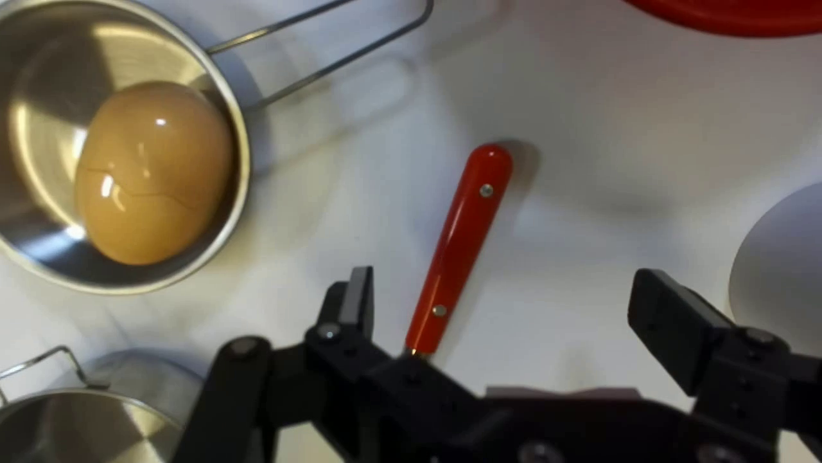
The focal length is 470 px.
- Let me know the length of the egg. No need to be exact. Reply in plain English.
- Maybe 63 mm.
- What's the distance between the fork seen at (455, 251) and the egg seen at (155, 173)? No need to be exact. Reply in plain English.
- Just about 108 mm.
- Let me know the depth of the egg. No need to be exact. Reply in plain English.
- 147 mm.
